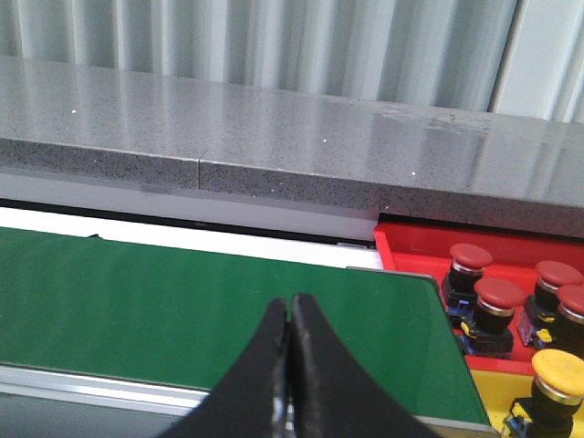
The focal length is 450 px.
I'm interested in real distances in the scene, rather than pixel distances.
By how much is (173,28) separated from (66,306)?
0.812 meters

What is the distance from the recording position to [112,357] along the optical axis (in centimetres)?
26.7

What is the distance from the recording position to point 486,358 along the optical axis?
35.2 cm

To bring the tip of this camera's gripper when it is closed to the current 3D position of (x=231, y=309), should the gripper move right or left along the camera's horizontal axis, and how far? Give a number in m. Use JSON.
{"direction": "left", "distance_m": 0.044}

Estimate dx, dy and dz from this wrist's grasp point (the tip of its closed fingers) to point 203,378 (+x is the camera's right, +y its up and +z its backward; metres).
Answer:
(-0.052, -0.066, -0.143)

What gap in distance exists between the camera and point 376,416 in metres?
0.065

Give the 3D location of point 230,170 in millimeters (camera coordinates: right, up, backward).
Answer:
(-69, 45, -527)

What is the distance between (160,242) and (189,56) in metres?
0.615

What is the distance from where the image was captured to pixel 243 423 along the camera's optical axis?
63 millimetres

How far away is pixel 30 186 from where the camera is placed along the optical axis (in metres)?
0.564

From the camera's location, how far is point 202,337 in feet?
0.950

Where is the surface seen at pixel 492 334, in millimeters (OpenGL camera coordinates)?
(162, -100, -361)

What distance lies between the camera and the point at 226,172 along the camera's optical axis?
0.529 m

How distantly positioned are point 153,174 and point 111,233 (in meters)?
0.089

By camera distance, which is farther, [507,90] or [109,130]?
[507,90]

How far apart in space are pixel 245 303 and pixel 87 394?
114mm

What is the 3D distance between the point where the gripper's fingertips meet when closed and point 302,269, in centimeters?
26.0

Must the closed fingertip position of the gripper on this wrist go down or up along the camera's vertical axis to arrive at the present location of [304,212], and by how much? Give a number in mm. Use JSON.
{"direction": "up", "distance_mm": 27}

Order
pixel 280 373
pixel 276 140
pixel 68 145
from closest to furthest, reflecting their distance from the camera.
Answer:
pixel 280 373, pixel 68 145, pixel 276 140

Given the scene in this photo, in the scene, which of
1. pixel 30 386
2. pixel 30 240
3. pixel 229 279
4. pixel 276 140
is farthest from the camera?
pixel 276 140

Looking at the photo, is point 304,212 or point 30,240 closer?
point 30,240

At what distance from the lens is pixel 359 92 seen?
103.3 centimetres

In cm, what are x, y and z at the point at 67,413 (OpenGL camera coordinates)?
(-12.9, -11.9, -26.3)

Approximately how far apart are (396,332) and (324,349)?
244mm

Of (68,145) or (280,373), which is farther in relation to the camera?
(68,145)

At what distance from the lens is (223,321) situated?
1.003ft

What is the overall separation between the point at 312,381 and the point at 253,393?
10 millimetres
